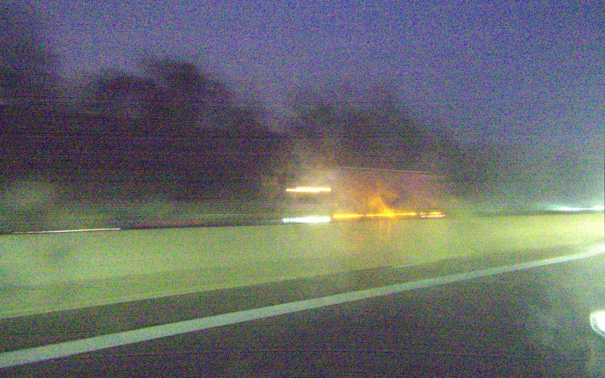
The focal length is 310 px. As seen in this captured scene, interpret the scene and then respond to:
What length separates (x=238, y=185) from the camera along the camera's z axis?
32.6 metres

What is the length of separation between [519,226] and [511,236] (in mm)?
613

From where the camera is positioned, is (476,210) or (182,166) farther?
(182,166)

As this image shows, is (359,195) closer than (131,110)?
Yes

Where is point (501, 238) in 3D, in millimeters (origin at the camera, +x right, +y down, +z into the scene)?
(5377, 1234, 8489)

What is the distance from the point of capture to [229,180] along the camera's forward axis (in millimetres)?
32872

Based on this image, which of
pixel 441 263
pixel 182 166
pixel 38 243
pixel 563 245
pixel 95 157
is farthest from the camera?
pixel 182 166

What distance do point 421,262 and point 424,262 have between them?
2.1 inches

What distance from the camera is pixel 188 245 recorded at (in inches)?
186

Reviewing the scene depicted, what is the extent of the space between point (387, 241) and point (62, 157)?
1125 inches

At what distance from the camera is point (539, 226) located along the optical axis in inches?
374

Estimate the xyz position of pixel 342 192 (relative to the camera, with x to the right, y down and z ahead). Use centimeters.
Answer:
(255, 6, 2099)

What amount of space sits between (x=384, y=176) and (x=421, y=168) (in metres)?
4.01

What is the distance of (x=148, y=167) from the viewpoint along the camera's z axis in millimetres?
28709

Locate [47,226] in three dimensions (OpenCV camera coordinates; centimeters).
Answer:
(-344, 46, 415)

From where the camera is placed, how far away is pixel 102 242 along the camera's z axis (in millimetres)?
4202

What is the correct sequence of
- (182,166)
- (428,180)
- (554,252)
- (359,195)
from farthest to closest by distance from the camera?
(182,166) → (428,180) → (359,195) → (554,252)

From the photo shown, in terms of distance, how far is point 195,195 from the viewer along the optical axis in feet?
96.6

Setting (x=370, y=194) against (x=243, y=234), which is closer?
(x=243, y=234)

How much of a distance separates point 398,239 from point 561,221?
7347mm

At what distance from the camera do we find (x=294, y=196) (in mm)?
34478

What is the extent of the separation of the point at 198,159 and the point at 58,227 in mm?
34562

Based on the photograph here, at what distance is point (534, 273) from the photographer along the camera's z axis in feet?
19.4
